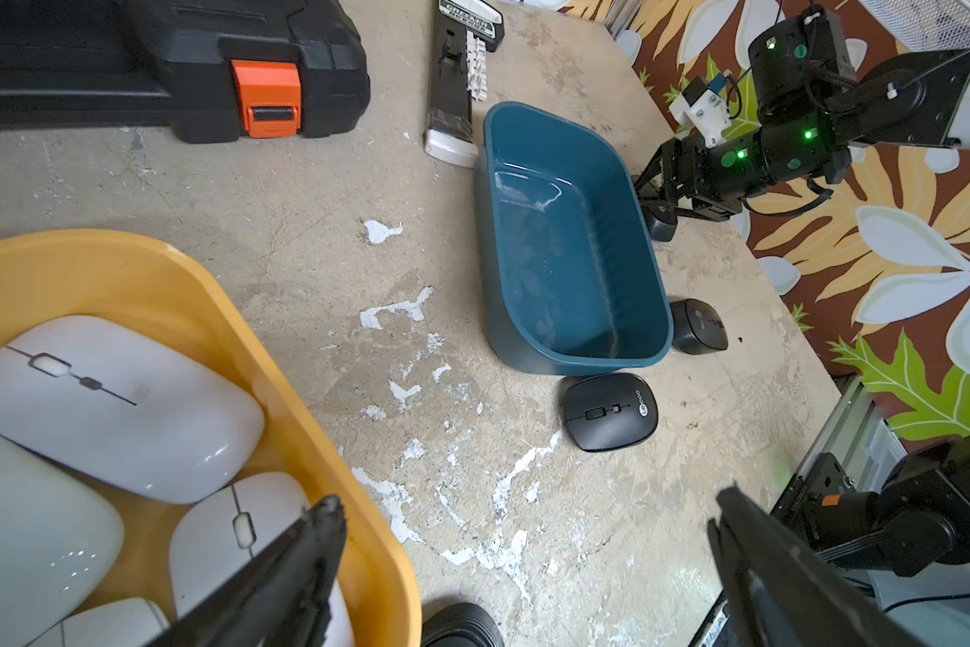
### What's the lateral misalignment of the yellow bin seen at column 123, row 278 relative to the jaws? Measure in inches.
Left 8.2 inches.

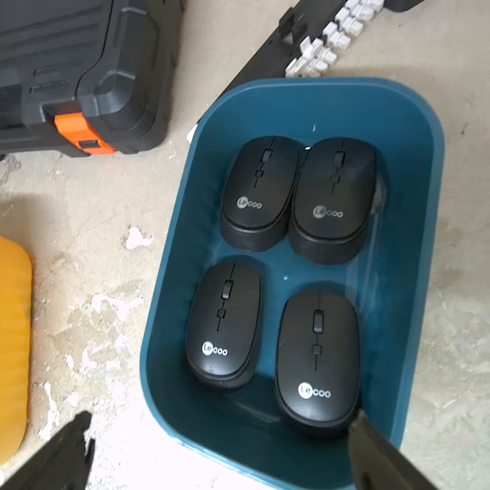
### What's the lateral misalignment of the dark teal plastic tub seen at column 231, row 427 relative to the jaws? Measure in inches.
Right 0.5 inches.

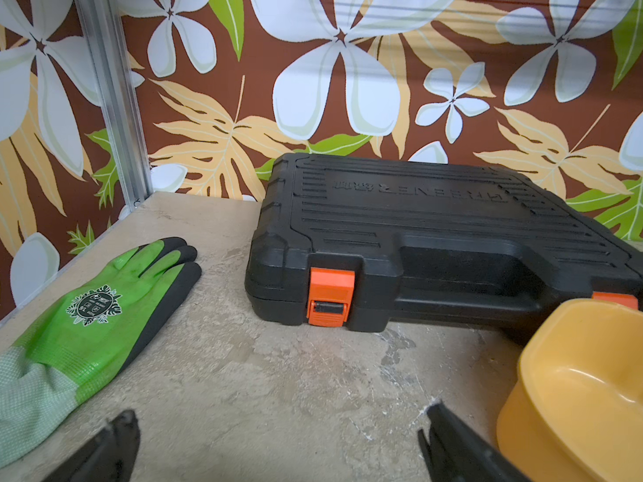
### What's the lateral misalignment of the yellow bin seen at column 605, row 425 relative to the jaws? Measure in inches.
Right 9.3 inches.

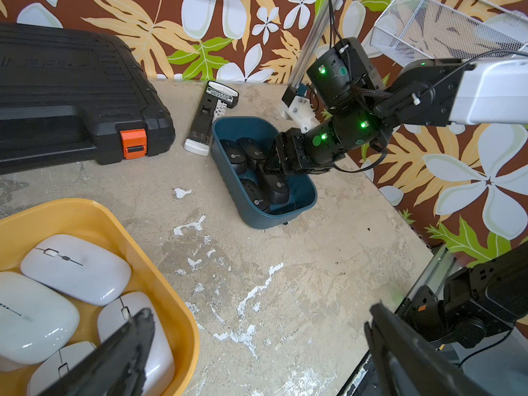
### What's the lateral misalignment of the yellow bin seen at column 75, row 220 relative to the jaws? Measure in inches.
Left 9.6 inches.

